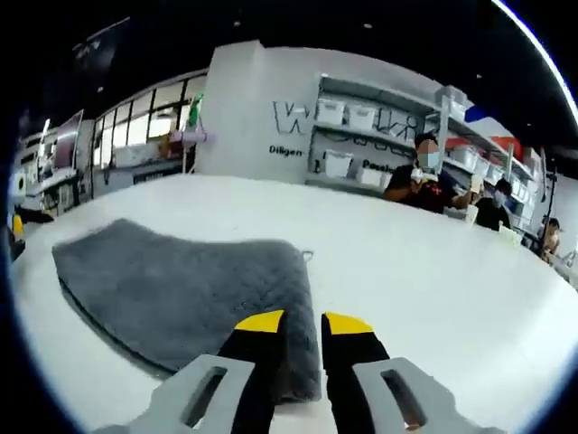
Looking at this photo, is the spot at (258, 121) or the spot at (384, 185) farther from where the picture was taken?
The spot at (258, 121) is the more distant one.
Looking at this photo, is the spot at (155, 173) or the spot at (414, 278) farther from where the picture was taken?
The spot at (155, 173) is the more distant one.
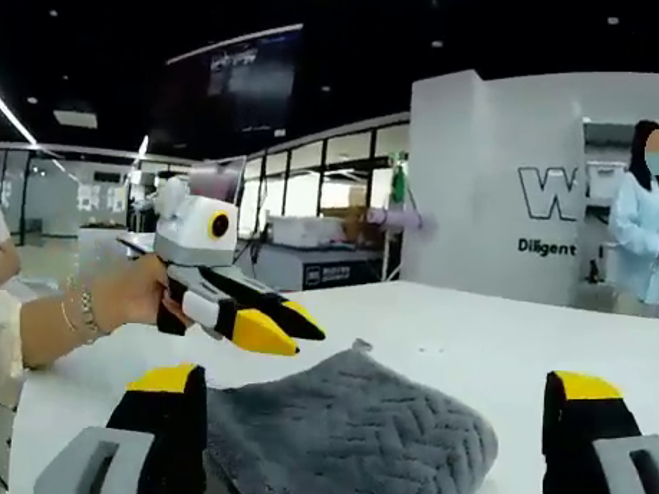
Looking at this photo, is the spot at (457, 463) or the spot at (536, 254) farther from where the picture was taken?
The spot at (536, 254) is the more distant one.
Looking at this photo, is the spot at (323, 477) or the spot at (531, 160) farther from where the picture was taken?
The spot at (531, 160) is the more distant one.
